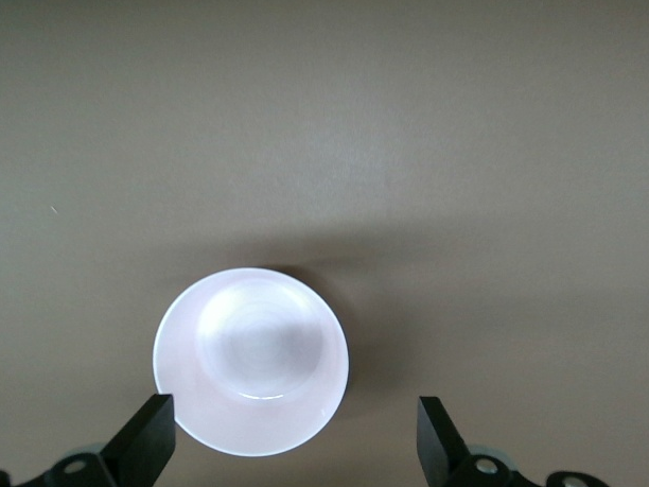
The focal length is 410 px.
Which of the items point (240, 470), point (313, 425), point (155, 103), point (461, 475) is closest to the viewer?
point (461, 475)

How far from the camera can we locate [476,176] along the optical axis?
28.4 cm

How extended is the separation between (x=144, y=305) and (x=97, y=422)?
0.317 ft

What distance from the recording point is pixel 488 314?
0.29m

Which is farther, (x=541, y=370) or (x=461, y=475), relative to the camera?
(x=541, y=370)

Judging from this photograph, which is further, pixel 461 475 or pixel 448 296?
pixel 448 296

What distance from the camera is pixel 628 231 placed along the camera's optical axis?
0.29 m

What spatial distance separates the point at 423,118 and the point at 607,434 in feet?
0.87

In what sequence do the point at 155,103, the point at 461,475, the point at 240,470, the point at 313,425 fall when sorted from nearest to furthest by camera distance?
the point at 461,475
the point at 313,425
the point at 155,103
the point at 240,470

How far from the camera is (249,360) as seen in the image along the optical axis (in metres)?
0.29

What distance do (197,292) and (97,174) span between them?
0.11m

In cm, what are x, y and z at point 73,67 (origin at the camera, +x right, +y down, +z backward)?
(-17.1, -12.0, -27.9)

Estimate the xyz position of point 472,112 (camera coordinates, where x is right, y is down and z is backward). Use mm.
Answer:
(101, -89, -280)

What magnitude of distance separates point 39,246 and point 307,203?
0.19m

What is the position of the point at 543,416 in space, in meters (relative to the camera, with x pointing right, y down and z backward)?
(0.160, 0.126, -0.296)

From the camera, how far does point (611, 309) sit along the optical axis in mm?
290

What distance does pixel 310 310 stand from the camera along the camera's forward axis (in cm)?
28.9

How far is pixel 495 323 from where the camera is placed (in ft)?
0.95

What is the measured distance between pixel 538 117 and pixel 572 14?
0.07 m

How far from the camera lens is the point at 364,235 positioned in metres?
0.29

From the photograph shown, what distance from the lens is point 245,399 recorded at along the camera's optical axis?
0.29m

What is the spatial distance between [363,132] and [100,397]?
269 millimetres

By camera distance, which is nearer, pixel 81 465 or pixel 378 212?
pixel 81 465
